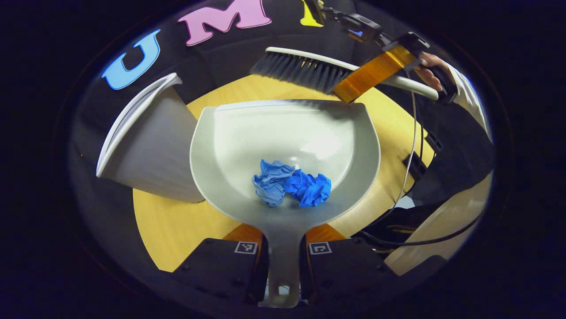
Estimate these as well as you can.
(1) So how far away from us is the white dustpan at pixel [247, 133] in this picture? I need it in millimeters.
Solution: 166mm
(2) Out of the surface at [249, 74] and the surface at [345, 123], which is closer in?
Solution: The surface at [345, 123]
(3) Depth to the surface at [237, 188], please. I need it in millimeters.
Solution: 155mm
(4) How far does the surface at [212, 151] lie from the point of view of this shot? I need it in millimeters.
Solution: 158mm
